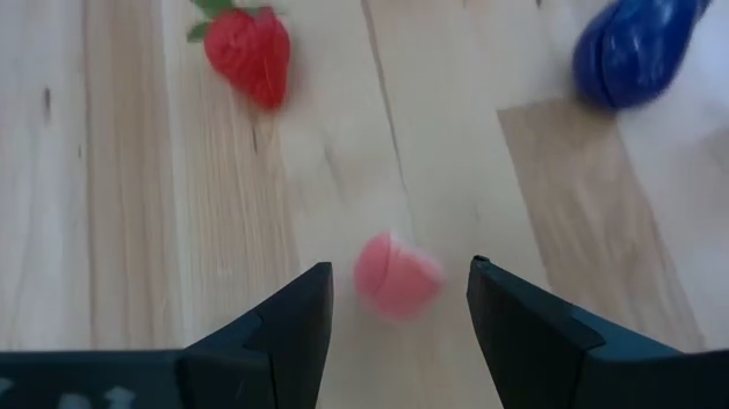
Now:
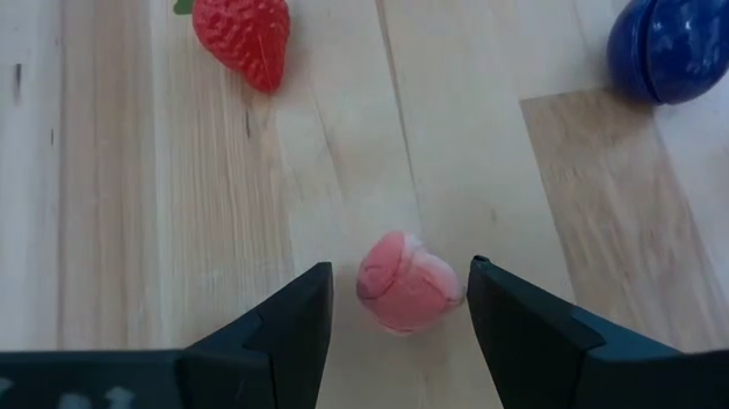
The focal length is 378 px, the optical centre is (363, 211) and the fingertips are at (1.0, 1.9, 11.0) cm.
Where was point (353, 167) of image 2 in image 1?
[349, 174]
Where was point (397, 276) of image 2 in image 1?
[390, 268]
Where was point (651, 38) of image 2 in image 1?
[606, 55]
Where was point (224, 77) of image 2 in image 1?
[233, 98]
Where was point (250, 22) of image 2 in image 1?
[256, 51]
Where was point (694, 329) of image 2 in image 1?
[656, 315]
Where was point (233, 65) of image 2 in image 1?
[241, 88]
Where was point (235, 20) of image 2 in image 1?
[243, 49]
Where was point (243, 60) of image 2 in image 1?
[249, 84]
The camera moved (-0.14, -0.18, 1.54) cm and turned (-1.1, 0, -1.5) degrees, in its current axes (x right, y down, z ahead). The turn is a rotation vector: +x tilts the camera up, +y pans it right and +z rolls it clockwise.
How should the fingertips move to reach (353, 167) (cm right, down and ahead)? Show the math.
In image 1: (349, 174)
Lens distortion: small
With the camera's turn undone = (349, 174) rotated by (1.1, 0, 1.5) degrees = (350, 166)
Parallax in x = 350 - 353 = -3 px, too small to triangulate
Depth by eye ≈ 12.8 cm
Right of the camera = (x - centre x) · depth / focal length = (353 - 363) · 12.8 / 378 = -0.3 cm
Down from the camera = (y - centre y) · depth / focal length = (167 - 211) · 12.8 / 378 = -1.5 cm
From the fingertips = (right, down, depth) - fingertips = (-0.3, -1.5, 12.8) - (1.0, 1.9, 11.0) = (-1.3, -3.4, 1.8) cm
Would the fingertips close on that exact spot? no
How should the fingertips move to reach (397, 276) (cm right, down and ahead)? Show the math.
In image 1: (390, 268)
Lens distortion: small
With the camera's turn undone = (390, 268) rotated by (1.1, 0, 1.5) degrees = (389, 261)
Parallax in y = 261 - 276 = -15 px
Pixels from centre = 261 - 211 = 50 px
Depth = (focal length · move down - pixels from centre · move ahead) / parallax = (378 · (-0.18) - 50 · 1.54) / (-15) = (-68.04 - 77) / (-15) = -145.04 / (-15) = 9.7 cm
Right of the camera = (x - centre x) · depth / focal length = (397 - 363) · 9.7 / 378 = 0.9 cm
Down from the camera = (y - centre y) · depth / focal length = (276 - 211) · 9.7 / 378 = 1.7 cm
From the fingertips = (right, down, depth) - fingertips = (0.9, 1.7, 9.7) - (1.0, 1.9, 11.0) = (-0.1, -0.2, -1.3) cm
Would the fingertips close on that exact spot? yes
